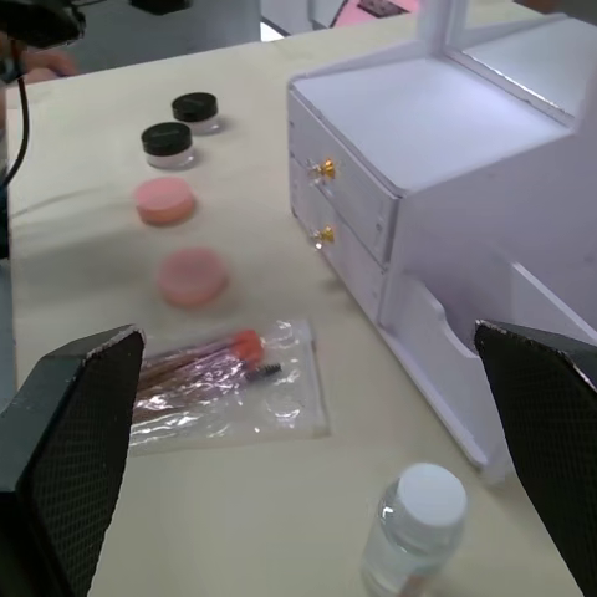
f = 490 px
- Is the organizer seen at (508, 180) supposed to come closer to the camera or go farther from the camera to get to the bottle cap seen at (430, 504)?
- Closer.
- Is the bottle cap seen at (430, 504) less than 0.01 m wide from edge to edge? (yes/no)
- No.
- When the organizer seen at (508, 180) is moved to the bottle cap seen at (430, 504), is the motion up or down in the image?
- Down.
